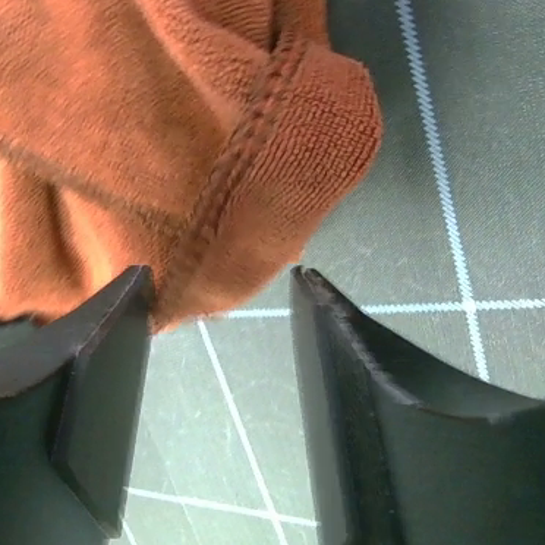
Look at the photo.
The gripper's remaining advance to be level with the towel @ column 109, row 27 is 4.7 cm.
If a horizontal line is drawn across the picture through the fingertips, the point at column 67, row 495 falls below it.
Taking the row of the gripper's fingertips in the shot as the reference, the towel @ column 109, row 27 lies above it.
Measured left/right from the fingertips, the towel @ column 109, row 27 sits 2.8 cm left.
